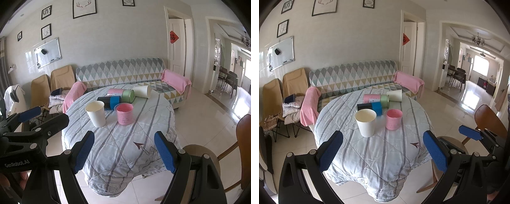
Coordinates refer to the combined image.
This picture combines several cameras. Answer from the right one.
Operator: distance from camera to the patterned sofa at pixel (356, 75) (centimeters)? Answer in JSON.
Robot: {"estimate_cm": 145.8}
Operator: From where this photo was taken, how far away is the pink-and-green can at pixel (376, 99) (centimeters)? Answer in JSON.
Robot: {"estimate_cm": 47.5}
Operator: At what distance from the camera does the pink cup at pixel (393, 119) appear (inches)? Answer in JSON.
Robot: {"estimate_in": 13.4}
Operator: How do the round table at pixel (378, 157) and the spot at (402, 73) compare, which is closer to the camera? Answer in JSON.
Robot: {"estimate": "round table at pixel (378, 157)"}
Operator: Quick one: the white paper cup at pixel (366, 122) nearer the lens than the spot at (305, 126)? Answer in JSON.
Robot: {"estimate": true}
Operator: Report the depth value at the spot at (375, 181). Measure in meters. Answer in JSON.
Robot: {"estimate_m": 0.220}
